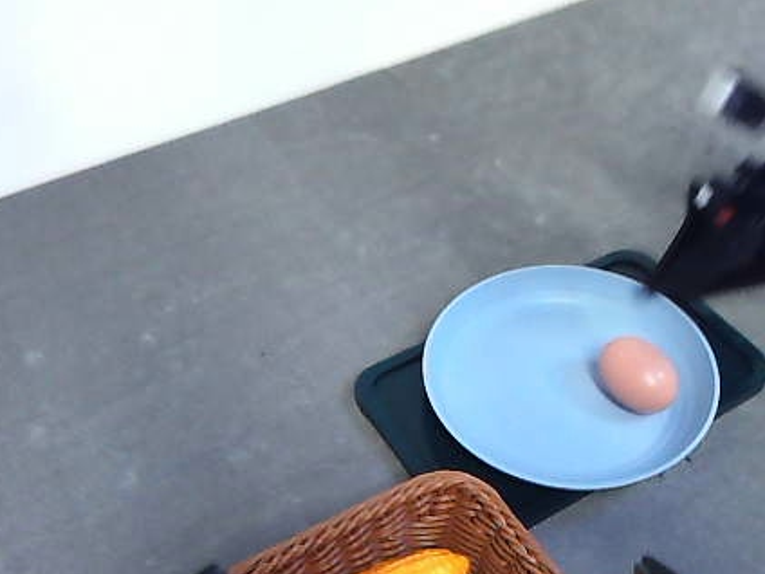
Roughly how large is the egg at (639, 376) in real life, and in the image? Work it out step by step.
Actual span ≈ 6.2 cm
Endpoints: (608, 344), (669, 406)
Apparent span = √((669 - 608)² + (406 - 344)²) = 87 px
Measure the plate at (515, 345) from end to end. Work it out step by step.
Actual span ≈ 20.6 cm
Endpoints: (424, 377), (717, 377)
Apparent span = 717 - 424 = 293 px
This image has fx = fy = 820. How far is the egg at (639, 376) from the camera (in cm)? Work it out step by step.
Depth = focal length × actual span / apparent span = 820 × 6.2 / 87 = 58.4 cm
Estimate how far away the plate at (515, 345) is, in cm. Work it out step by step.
Depth = focal length × actual span / apparent span = 820 × 20.6 / 293 = 57.7 cm
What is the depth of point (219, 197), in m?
0.732
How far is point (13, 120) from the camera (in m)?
0.696
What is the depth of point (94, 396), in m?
0.590
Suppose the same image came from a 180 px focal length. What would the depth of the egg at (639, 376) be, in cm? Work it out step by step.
Depth = focal length × actual span / apparent span = 180 × 6.2 / 87 = 12.8 cm
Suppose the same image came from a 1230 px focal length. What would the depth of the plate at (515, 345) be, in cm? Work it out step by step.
Depth = focal length × actual span / apparent span = 1230 × 20.6 / 293 = 86.5 cm
